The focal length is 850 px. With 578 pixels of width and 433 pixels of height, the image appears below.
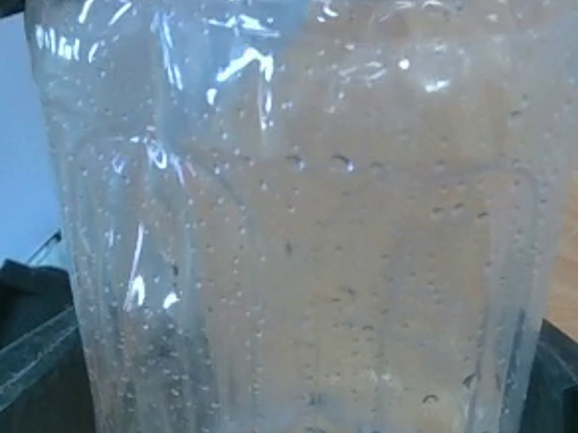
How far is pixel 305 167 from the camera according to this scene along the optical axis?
0.090 m

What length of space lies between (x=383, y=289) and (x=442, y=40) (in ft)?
0.094

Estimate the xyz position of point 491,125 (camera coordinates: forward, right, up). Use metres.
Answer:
(0.090, 0.022, 0.010)

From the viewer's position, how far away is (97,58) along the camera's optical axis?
0.300 feet

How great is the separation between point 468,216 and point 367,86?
1.9 cm

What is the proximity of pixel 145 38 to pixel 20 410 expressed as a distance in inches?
1.80

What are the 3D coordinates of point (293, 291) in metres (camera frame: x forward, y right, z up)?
(0.096, 0.001, -0.008)

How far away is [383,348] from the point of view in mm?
100

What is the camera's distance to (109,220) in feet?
0.322

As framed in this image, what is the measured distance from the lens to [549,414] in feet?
0.335

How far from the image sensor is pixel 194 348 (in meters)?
0.101

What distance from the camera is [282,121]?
0.088m

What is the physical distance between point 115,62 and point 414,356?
4.8 cm

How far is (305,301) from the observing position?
3.81 inches

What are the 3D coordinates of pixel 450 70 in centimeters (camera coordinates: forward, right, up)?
(8.7, 1.7, 1.5)

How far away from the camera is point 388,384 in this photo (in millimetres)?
102

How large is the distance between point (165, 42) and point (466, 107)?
3.2cm

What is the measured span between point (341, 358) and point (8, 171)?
2.374ft
